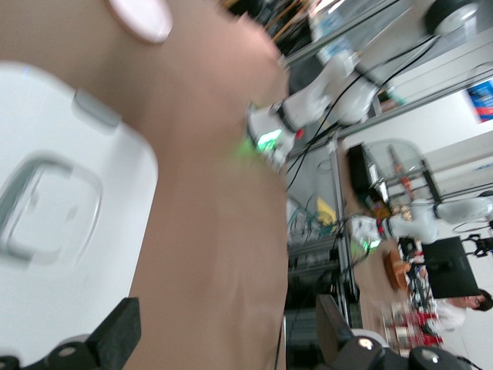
> If the hand keeps moving straight where it points, how far until the fingertips are level with the white lidded container at [46, 254] in metres? Round it. Format: JSON
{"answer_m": 0.15}
> left or right for the white lidded container at [46, 254]
Format: JSON
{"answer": "left"}
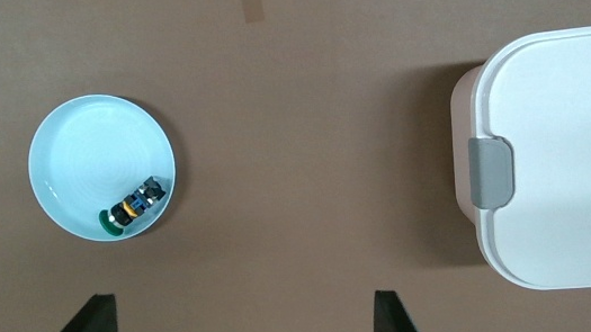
> If the hand keeps moving straight where it points, how far until the fingertips are level with the box at [554, 166] in metres? Round it. Format: JSON
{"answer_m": 0.22}
> left or right for the box at [554, 166]
Format: JSON
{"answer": "right"}
